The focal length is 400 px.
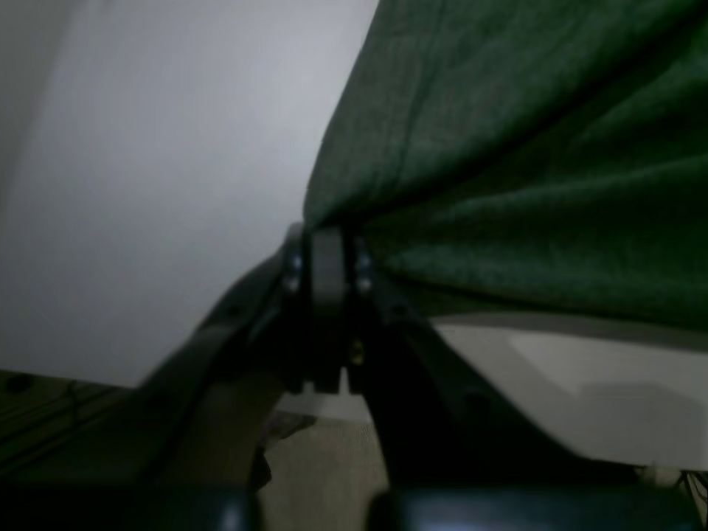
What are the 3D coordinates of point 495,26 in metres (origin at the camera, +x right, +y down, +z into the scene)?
(0.053, -0.089, 0.155)

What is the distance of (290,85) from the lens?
0.211 metres

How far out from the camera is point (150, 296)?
0.815 feet

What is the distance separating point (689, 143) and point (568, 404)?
0.360 ft

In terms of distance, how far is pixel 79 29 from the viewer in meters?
0.254

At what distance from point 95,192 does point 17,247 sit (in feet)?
0.313

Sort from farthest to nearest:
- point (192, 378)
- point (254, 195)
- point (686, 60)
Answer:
point (254, 195)
point (686, 60)
point (192, 378)

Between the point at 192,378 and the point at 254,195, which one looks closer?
the point at 192,378

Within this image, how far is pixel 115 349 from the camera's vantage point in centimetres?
26.0

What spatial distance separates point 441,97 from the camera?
15.5 centimetres

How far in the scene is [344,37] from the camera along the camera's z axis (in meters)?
0.202

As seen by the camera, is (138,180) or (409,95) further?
(138,180)

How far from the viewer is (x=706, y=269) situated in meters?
0.144

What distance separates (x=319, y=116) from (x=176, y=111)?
0.094 metres

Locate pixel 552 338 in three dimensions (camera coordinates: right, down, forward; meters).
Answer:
(0.085, 0.032, 0.180)

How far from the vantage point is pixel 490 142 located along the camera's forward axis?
15.1 cm

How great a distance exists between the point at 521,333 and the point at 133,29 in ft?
0.924

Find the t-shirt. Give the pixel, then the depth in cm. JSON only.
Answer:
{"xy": [541, 185], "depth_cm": 15.6}
